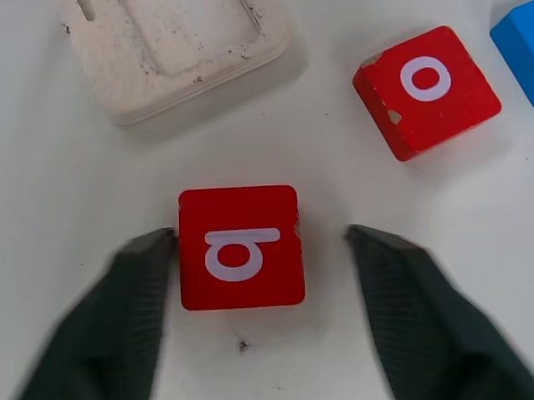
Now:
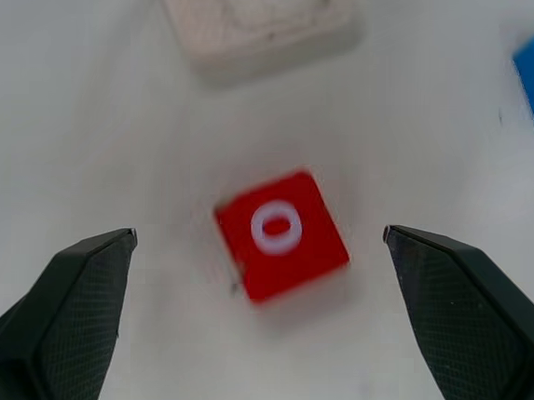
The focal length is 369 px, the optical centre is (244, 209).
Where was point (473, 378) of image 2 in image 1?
on the gripper
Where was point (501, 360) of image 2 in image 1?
on the gripper
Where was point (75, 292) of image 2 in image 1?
on the gripper
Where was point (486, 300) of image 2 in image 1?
on the gripper
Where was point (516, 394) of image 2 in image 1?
on the gripper
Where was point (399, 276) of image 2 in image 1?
on the gripper
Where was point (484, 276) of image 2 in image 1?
on the gripper
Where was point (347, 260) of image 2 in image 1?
moved
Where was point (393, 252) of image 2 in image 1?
on the gripper
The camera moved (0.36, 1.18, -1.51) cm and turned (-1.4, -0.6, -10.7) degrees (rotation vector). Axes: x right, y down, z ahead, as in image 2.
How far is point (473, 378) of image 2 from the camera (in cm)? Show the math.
Same point in image 1: it moves with the camera, so can't triangulate
Depth by eye ≈ 6.7 cm
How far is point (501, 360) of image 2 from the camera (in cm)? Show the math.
Same point in image 1: it moves with the camera, so can't triangulate
Depth by eye ≈ 6.0 cm
